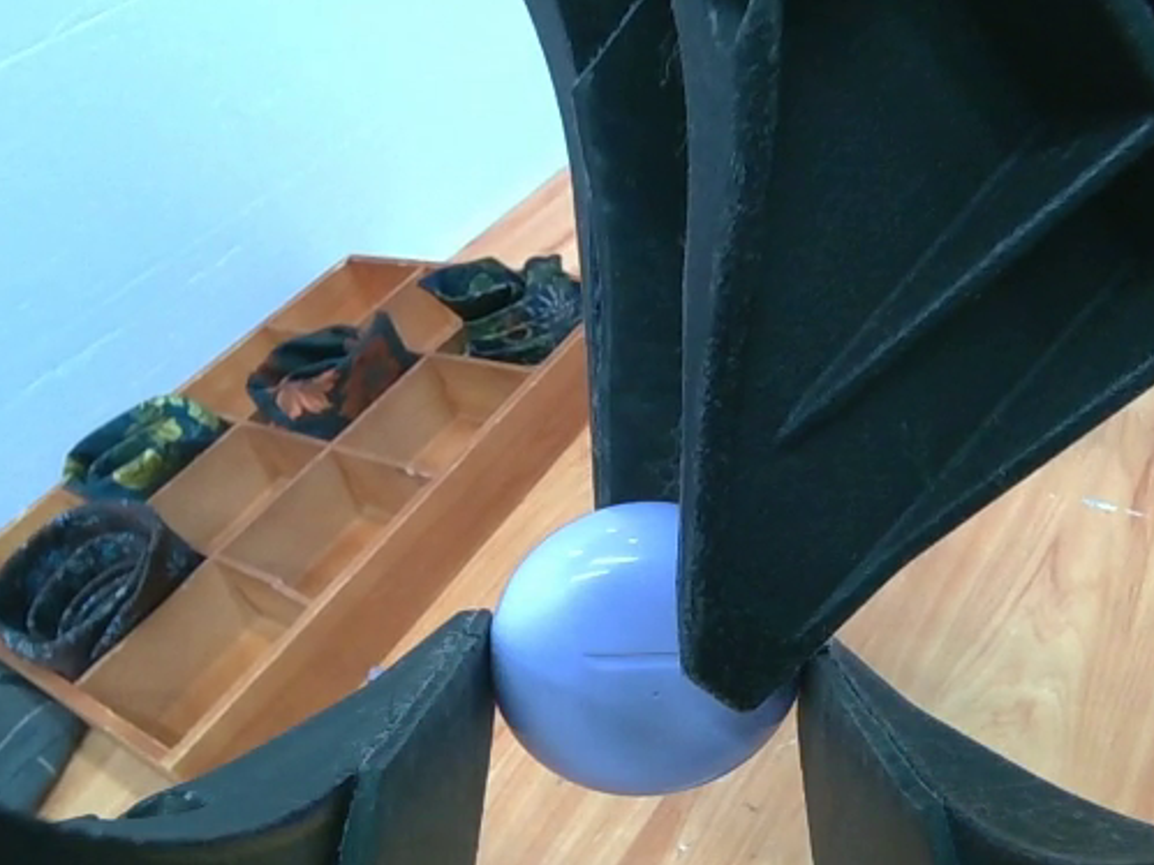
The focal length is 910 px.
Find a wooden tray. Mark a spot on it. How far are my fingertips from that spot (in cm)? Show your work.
Where the fingertips would meet: at (648, 643), depth ≈ 14.9 cm
Wooden tray: at (331, 540), depth ≈ 49.4 cm
Ahead = object depth - fingertip depth = 49.4 - 14.9 = 34.5 cm
Right of the fingertips ≈ -17.5 cm
Down from the fingertips ≈ -1.4 cm
Straight-line distance = sqrt(ahead^2 + right^2 + down^2) = sqrt(34.5^2 + (-17.5)^2 + (-1.4)^2) = 38.7 cm
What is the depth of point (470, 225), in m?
0.78
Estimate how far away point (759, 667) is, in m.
0.11
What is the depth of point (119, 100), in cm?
53.6
